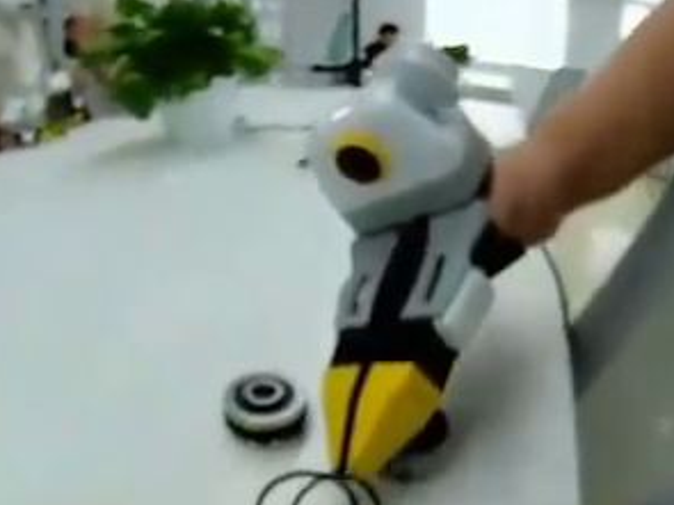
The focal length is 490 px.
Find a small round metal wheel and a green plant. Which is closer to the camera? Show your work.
Small round metal wheel: pixel (263, 412), depth ≈ 23.0 cm
Green plant: pixel (163, 53), depth ≈ 71.7 cm
Compare the depths: 23.0 < 71.7
Closer to the camera: small round metal wheel
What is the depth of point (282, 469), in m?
0.221
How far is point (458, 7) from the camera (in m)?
3.928
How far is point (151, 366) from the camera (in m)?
0.285
